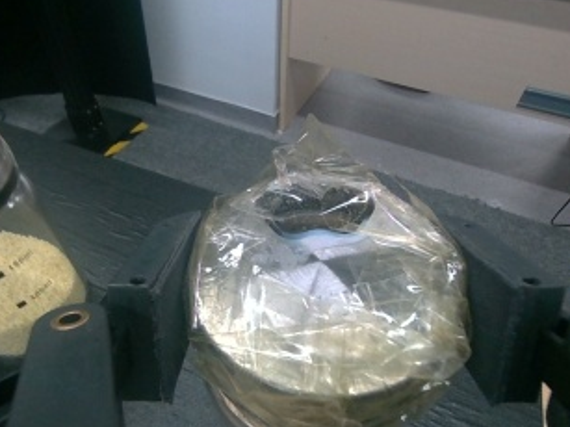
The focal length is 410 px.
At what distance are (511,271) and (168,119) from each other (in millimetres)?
1895

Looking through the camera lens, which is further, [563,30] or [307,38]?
[307,38]

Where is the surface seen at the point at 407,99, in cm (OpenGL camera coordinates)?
(60.8, 56.7, -201.9)

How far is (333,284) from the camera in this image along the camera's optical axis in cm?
8.2

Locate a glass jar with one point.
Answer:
[329, 297]

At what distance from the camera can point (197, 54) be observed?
1.715m

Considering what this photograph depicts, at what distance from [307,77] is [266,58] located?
0.316 meters

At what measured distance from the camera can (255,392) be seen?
0.073 metres

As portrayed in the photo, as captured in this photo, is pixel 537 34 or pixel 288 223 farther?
pixel 537 34

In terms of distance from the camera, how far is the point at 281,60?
5.215 ft

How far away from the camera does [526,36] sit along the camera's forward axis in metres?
1.193

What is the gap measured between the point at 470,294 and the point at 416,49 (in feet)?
4.760

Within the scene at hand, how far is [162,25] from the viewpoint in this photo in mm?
1678

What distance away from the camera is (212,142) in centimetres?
174.5

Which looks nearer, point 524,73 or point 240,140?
point 524,73

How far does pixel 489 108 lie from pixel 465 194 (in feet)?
2.186

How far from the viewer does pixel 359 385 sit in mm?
71

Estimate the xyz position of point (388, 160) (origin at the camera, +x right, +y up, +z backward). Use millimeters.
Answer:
(431, 219, -1689)
